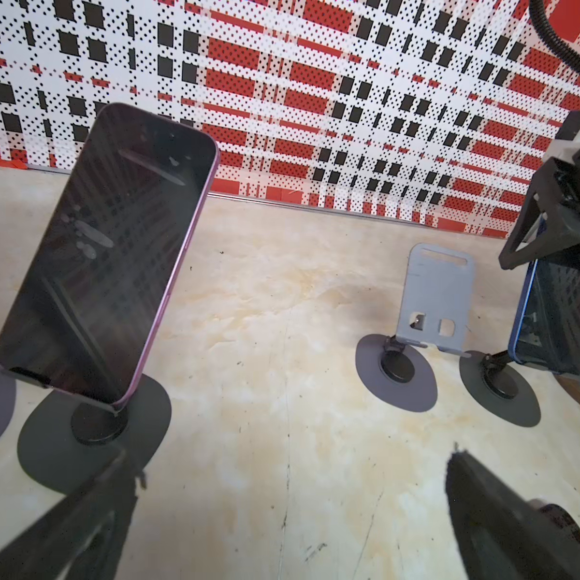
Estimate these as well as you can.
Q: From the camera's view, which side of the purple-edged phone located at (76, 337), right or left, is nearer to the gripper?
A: right
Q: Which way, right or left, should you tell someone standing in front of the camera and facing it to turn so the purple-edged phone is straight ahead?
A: right
